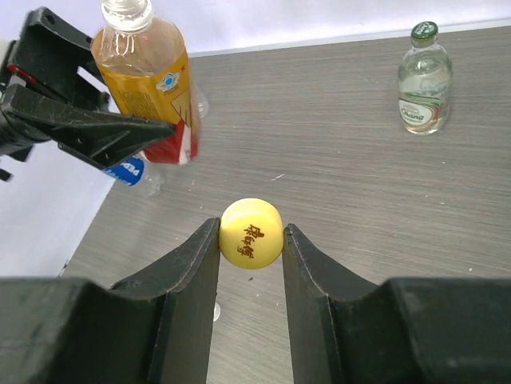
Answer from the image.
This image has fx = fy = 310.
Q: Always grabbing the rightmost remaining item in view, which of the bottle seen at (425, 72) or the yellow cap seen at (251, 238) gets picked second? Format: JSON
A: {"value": "the yellow cap"}
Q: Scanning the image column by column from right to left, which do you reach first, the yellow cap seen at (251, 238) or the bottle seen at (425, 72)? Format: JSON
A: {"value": "the bottle"}
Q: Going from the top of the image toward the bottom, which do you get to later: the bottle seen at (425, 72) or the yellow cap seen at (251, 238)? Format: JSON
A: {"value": "the yellow cap"}
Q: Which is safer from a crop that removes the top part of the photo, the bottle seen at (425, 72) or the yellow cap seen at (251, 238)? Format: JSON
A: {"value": "the yellow cap"}
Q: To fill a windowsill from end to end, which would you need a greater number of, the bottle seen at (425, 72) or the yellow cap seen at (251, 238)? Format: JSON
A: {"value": "the yellow cap"}
